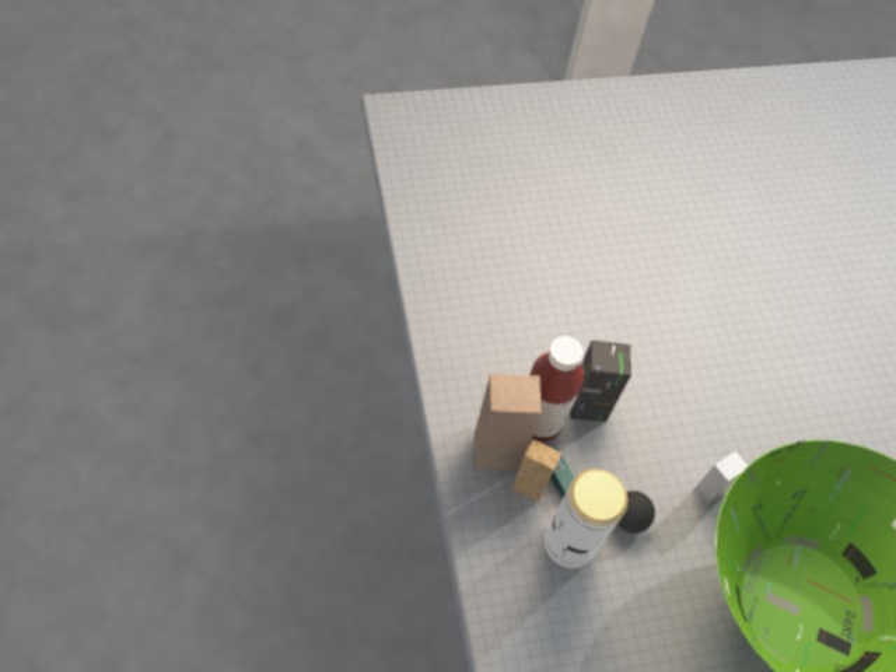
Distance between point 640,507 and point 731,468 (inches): 3.9
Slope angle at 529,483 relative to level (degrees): 90
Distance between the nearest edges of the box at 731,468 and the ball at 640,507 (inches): 2.3
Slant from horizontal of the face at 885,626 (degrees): 58
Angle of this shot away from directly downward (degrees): 32
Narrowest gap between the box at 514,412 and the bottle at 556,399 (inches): 0.2
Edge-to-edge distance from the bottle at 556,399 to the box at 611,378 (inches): 0.3
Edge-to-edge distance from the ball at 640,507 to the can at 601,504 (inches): 0.9
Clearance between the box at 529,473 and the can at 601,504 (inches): 1.0
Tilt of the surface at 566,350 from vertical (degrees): 90
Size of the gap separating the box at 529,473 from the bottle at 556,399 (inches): 1.6
